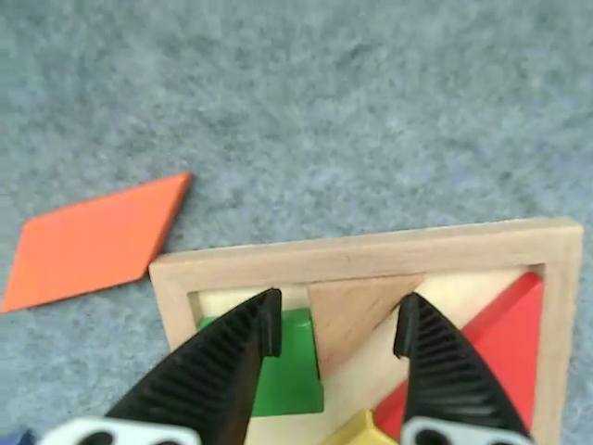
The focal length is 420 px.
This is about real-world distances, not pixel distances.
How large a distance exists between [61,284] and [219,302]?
4.7 cm

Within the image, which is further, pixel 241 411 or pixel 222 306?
pixel 222 306

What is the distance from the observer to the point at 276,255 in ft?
0.397

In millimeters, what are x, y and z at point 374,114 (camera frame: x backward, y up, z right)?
(-112, 29, 18)

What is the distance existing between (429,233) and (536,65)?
0.050m

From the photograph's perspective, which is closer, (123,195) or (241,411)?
(241,411)

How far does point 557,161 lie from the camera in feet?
0.373

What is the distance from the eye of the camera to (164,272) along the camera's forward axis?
0.403 feet

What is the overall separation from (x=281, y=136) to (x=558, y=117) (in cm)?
7.3

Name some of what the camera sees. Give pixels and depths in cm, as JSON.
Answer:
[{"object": "square wooden tray", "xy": [371, 253], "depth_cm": 11.8}, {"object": "green square", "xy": [289, 375], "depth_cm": 12.9}, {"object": "orange parallelogram", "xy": [94, 243], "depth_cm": 12.1}, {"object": "brown wooden triangle", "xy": [357, 311], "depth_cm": 12.5}, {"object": "red triangle", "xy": [486, 338], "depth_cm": 12.3}]

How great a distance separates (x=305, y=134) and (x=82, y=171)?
65 millimetres

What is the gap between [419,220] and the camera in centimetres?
12.1

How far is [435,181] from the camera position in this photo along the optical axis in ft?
0.385

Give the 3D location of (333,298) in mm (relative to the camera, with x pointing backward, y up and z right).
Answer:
(-124, -22, 8)

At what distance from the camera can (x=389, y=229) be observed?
0.123 m

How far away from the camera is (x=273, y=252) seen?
12.2cm

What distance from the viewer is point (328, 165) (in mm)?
117
